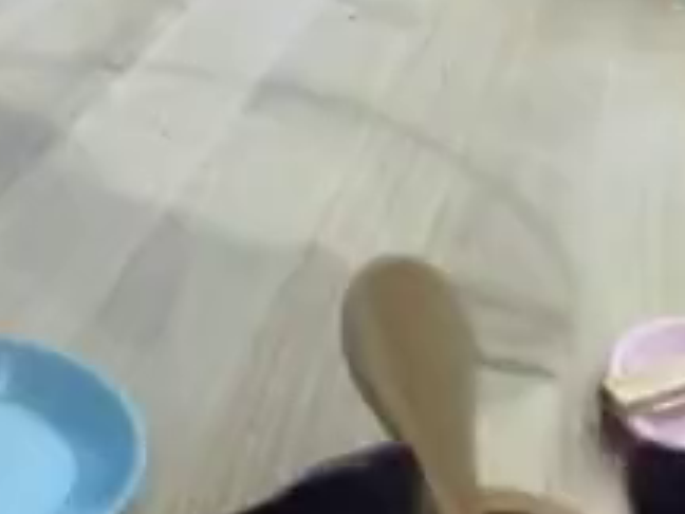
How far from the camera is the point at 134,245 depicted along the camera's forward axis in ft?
1.229

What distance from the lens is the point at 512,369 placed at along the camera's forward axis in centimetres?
35.7

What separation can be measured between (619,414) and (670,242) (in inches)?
5.05

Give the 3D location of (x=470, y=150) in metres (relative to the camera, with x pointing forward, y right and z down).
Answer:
(0.465, 0.052, -0.042)

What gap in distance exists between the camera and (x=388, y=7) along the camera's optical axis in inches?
22.02

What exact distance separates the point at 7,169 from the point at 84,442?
0.130 metres

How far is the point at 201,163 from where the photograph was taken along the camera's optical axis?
0.419 m

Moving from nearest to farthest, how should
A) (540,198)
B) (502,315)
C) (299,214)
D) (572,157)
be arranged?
(502,315), (299,214), (540,198), (572,157)

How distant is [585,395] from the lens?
353 millimetres

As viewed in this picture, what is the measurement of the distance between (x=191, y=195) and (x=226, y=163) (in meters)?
0.024

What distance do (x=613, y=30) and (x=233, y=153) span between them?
0.257 meters

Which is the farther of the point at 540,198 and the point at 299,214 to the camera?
the point at 540,198

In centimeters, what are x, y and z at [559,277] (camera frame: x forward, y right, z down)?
(40.3, 7.6, 0.7)

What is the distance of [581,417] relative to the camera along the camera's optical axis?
1.130ft

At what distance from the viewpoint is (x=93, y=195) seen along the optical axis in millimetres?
393

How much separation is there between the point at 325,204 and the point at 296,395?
0.100 meters

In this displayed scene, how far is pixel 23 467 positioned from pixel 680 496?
184 millimetres

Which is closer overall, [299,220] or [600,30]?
[299,220]

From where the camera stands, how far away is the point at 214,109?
0.451 metres

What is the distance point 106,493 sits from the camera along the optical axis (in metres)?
0.280

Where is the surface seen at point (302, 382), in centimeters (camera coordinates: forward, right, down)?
(33.7, -1.1, 3.6)

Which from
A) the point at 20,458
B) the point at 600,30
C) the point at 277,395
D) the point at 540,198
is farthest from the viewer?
the point at 600,30

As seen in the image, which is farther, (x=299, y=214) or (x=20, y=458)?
(x=299, y=214)
